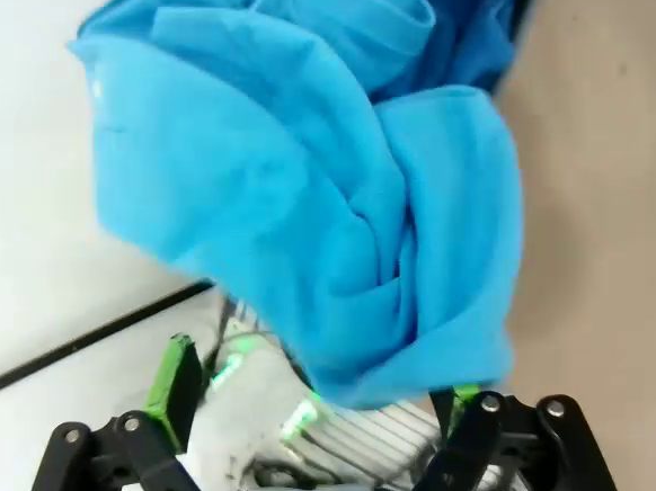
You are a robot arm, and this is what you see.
- distance from camera to the spot at pixel column 575, row 160?
- Around 11.8 inches
- Which is closer: the spot at pixel column 375, row 439, the spot at pixel column 152, row 428?
- The spot at pixel column 152, row 428
- camera distance: the spot at pixel column 229, row 372 less than the spot at pixel column 634, row 173? True or false?
- False
- distance from camera to the spot at pixel column 62, row 297?
- Around 32.4 inches
- Give me the range from the camera to the spot at pixel column 559, row 438.
- Around 3.2 inches
- Quick check: how far is the spot at pixel column 152, row 428 from the spot at pixel column 634, row 173?
- Around 14.9 inches
